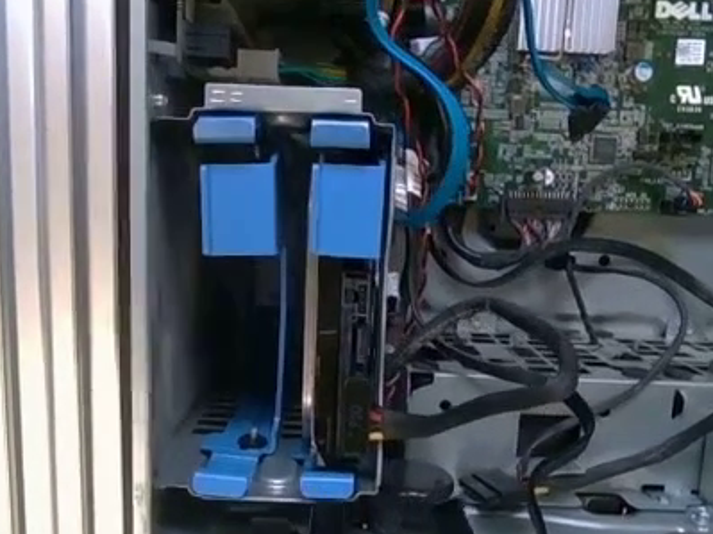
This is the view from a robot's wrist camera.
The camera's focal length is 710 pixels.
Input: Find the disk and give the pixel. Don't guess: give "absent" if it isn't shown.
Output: <343, 361>
